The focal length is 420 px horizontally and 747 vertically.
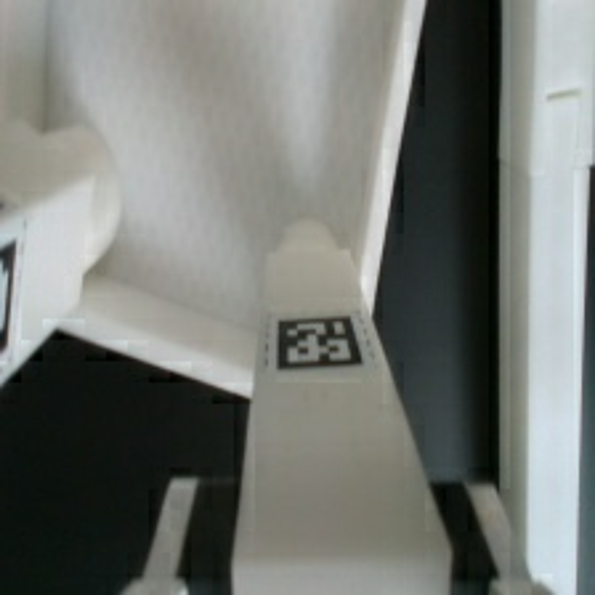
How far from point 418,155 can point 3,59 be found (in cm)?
17.1

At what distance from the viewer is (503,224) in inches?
7.05

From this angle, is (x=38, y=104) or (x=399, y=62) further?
(x=38, y=104)

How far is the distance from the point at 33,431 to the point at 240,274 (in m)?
0.117

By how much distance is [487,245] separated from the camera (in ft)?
0.611

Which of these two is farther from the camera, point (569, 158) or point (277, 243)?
point (277, 243)

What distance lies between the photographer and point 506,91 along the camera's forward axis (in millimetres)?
170

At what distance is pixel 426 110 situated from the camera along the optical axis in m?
0.178

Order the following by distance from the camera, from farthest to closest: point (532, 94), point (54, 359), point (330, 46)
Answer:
point (54, 359) → point (330, 46) → point (532, 94)

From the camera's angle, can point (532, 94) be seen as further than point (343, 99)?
No

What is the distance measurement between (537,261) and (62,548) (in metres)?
0.239

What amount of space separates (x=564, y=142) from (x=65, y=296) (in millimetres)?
185

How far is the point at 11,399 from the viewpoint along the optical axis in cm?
20.9

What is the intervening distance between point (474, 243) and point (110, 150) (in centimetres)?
16.2

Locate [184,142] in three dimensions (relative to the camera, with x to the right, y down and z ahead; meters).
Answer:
(-0.051, -0.037, 0.183)

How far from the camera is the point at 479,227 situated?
0.185 meters

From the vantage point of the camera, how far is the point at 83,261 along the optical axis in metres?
0.169

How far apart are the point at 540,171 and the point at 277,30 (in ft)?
0.344

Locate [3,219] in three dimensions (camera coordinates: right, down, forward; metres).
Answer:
(-0.085, -0.012, 0.120)

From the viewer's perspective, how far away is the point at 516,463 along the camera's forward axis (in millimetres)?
180

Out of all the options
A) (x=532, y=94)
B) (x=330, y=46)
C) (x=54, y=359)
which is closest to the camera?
(x=532, y=94)

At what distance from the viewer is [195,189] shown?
0.186m

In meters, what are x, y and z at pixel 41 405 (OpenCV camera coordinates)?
(-0.129, 0.031, 0.209)
